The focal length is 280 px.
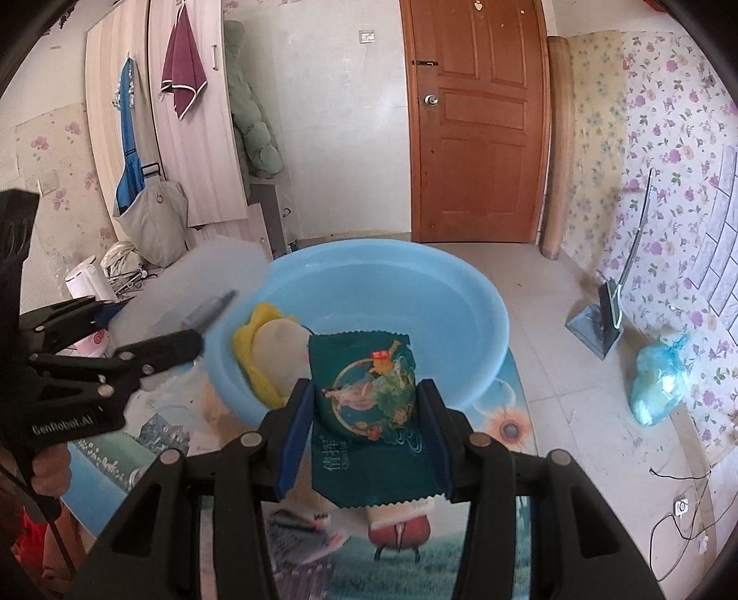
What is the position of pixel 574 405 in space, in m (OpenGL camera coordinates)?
(0.715, -0.319, -0.742)

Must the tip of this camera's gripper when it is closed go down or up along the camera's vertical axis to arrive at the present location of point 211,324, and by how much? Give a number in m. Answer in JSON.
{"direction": "up", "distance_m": 0.030}

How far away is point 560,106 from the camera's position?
3.177 ft

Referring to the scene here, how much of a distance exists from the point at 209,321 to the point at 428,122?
1.53 m

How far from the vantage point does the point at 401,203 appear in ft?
5.02

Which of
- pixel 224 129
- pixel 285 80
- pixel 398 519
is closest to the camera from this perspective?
pixel 398 519

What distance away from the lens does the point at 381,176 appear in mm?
1428

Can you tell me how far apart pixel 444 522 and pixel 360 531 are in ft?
0.20

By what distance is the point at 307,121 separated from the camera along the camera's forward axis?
121.5 centimetres

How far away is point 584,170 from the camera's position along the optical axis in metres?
1.05

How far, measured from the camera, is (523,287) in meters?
1.27

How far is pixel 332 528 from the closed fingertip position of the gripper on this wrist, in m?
0.10

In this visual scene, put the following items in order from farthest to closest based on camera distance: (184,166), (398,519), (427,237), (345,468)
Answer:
(427,237) > (184,166) > (398,519) > (345,468)

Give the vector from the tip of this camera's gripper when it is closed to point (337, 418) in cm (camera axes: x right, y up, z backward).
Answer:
(-1.2, -0.4, 2.7)

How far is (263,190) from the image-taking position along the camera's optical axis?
1.20 metres

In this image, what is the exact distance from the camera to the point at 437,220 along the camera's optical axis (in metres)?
1.58

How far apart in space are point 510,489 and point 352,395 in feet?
0.22

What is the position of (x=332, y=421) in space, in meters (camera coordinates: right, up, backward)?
(-0.013, -0.042, -0.102)

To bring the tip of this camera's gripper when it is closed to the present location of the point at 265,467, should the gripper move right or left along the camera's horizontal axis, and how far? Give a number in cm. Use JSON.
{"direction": "left", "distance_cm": 2.9}

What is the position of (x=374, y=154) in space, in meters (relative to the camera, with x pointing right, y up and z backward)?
(0.049, 0.842, -1.349)

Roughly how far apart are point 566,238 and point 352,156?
4.400 feet

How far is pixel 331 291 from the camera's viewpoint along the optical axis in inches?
12.71

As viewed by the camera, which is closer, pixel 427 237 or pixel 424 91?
pixel 424 91

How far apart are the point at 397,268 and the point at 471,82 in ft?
4.80

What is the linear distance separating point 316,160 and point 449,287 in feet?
4.57

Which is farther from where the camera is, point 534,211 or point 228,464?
point 534,211

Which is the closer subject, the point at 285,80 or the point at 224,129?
the point at 224,129
